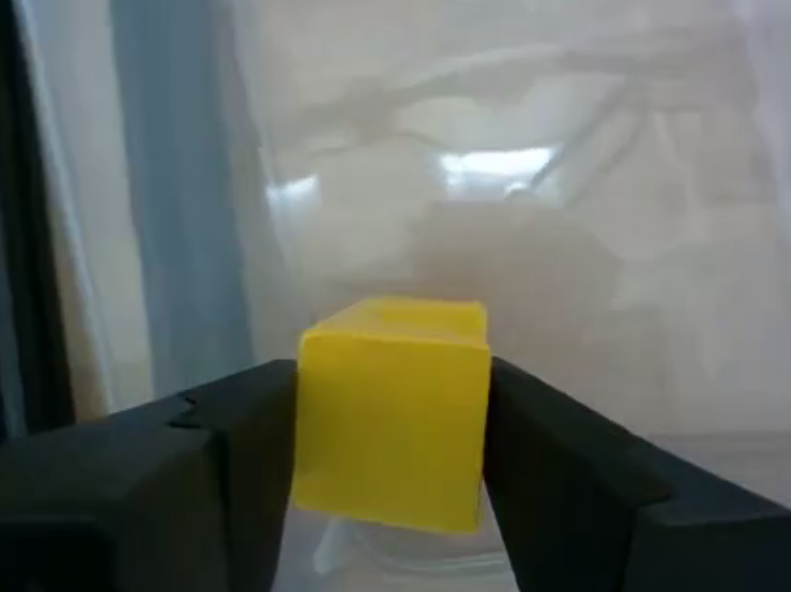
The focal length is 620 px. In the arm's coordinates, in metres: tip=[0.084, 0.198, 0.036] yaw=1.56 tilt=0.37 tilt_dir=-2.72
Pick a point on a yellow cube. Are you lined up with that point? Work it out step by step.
Yellow cube: pixel (396, 400)
Where the gripper would land: (384, 388)
Error right in the picture ≈ 0.003 m
Error up in the picture ≈ 0.001 m
Picture right, in the arm's axes = (cos(yaw), sin(yaw)) = (cos(1.56), sin(1.56)) = (0.011, 1.000)
Picture up, in the arm's axes = (-sin(yaw), cos(yaw)) = (-1.000, 0.011)
Move = error right · picture right + error up · picture up = 0.003 · (0.011, 1.000) + 0.001 · (-1.000, 0.011) = (-0.001, 0.003) m
New position = tip + move = (0.084, 0.198) + (-0.001, 0.003) = (0.083, 0.201) m
Length of the move = √((-0.001)² + 0.003²) = 0.003 m
Lined up (within 0.02 m)? 0.003 < 0.02, so yes
